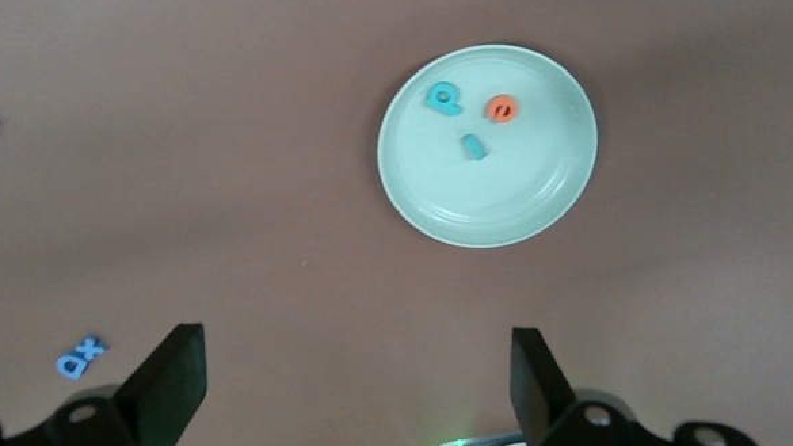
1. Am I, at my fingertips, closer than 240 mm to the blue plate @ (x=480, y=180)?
no
